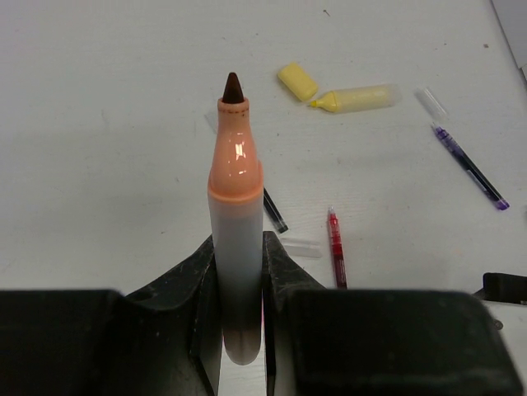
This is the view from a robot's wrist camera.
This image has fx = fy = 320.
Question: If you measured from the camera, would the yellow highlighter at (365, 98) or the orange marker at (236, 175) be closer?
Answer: the orange marker

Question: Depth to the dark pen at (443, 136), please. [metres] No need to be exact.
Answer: 0.36 m

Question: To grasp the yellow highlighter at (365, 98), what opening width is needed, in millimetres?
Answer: 24 mm

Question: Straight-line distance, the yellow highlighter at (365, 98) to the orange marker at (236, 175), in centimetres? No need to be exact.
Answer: 31 cm

